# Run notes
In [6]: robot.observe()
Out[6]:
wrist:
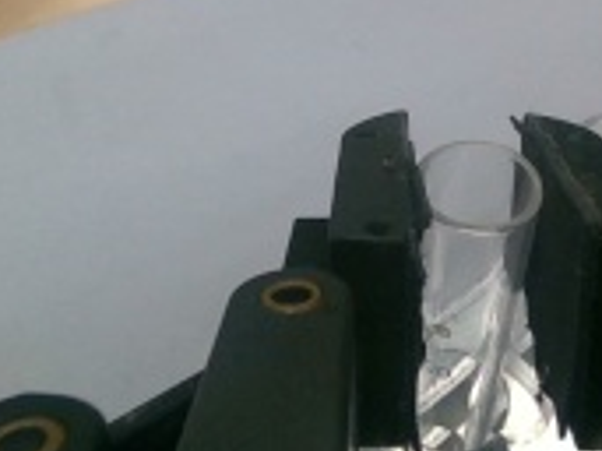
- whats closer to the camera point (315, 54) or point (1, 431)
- Point (1, 431).
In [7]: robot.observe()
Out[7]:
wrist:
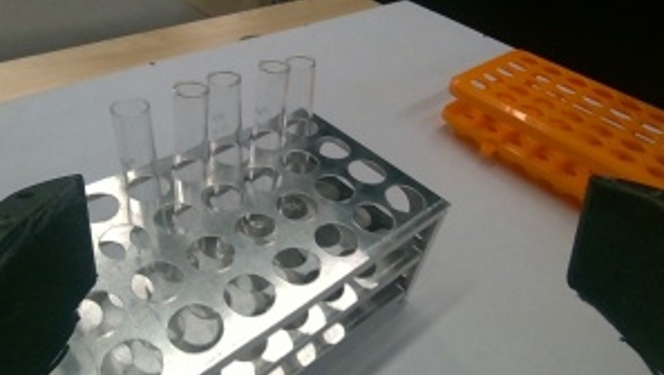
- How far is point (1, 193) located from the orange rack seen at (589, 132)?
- Approx. 40.1cm.
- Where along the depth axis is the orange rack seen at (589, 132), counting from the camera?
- Approx. 37.0cm.
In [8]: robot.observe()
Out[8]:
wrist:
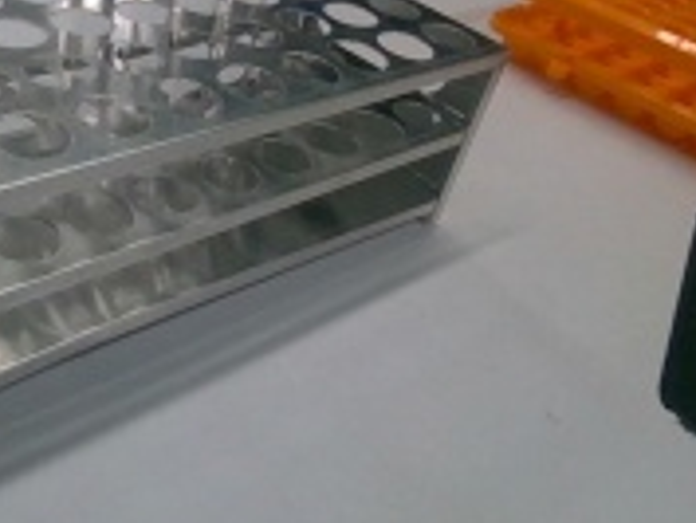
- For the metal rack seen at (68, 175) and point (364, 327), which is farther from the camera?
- Point (364, 327).
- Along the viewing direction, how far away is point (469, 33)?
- Approx. 30.7cm.
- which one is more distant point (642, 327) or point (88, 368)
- Point (642, 327).
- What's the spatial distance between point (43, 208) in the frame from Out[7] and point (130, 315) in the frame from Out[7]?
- Approx. 9.6cm.
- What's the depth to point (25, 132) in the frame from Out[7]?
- Approx. 32.4cm.
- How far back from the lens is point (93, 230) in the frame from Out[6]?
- Approx. 23.6cm.
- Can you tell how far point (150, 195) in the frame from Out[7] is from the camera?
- Approx. 19.9cm.
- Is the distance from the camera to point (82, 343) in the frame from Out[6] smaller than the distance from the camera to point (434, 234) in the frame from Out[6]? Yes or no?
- No.
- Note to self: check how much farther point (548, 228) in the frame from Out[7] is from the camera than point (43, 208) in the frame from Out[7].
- Approx. 28.7cm.
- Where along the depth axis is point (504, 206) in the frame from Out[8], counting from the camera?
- Approx. 37.3cm.
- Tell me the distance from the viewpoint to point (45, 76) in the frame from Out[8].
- Approx. 20.4cm.
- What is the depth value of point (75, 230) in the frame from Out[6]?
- Approx. 23.6cm.
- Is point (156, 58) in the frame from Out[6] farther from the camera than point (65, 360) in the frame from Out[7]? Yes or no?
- Yes.
